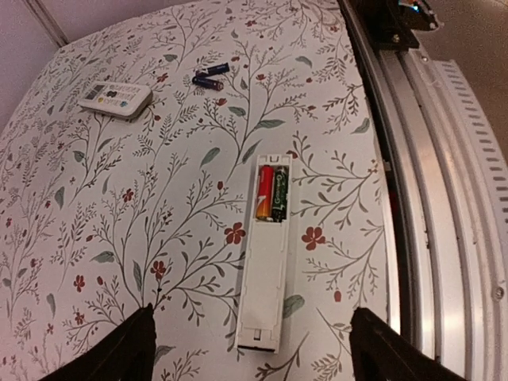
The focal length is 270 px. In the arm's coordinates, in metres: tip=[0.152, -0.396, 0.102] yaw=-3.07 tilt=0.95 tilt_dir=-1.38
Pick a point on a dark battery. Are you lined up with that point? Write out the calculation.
Dark battery: at (279, 200)
Going straight down, the gripper lands at: (272, 322)
Offset right in the picture ≈ 0.007 m
Offset up in the picture ≈ 0.087 m
Picture right, in the arm's axes = (cos(yaw), sin(yaw)) = (cos(-3.07), sin(-3.07)) = (-0.997, -0.072)
Picture up, in the arm's axes = (-sin(yaw), cos(yaw)) = (0.072, -0.997)
Move = offset right × picture right + offset up × picture up = 0.007 × (-0.997, -0.072) + 0.087 × (0.072, -0.997) = (-0.001, -0.087) m
New position = tip + move = (0.152, -0.396) + (-0.001, -0.087) = (0.151, -0.483) m
Distance to move = √((-0.001)² + (-0.087)²) = 0.087 m
Lined up (within 0.02 m)? 0.087 ≥ 0.02, so no
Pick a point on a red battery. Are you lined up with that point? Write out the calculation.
Red battery: at (263, 210)
Going straight down, the gripper lands at: (272, 322)
Offset right in the picture ≈ -0.005 m
Offset up in the picture ≈ 0.080 m
Picture right, in the arm's axes = (cos(yaw), sin(yaw)) = (cos(-3.07), sin(-3.07)) = (-0.997, -0.072)
Picture up, in the arm's axes = (-sin(yaw), cos(yaw)) = (0.072, -0.997)
Move = offset right × picture right + offset up × picture up = -0.005 × (-0.997, -0.072) + 0.080 × (0.072, -0.997) = (0.011, -0.079) m
New position = tip + move = (0.152, -0.396) + (0.011, -0.079) = (0.163, -0.475) m
Distance to move = √(0.011² + (-0.079)²) = 0.080 m
Lined up (within 0.02 m)? 0.080 ≥ 0.02, so no
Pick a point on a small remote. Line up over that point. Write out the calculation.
Small remote: at (112, 98)
Going straight down, the gripper lands at: (272, 322)
Offset right in the picture ≈ -0.199 m
Offset up in the picture ≈ 0.248 m
Picture right, in the arm's axes = (cos(yaw), sin(yaw)) = (cos(-3.07), sin(-3.07)) = (-0.997, -0.072)
Picture up, in the arm's axes = (-sin(yaw), cos(yaw)) = (0.072, -0.997)
Move = offset right × picture right + offset up × picture up = -0.199 × (-0.997, -0.072) + 0.248 × (0.072, -0.997) = (0.216, -0.233) m
New position = tip + move = (0.152, -0.396) + (0.216, -0.233) = (0.368, -0.629) m
Distance to move = √(0.216² + (-0.233)²) = 0.318 m
Lined up to begin with (within 0.02 m)? 0.318 ≥ 0.02, so no
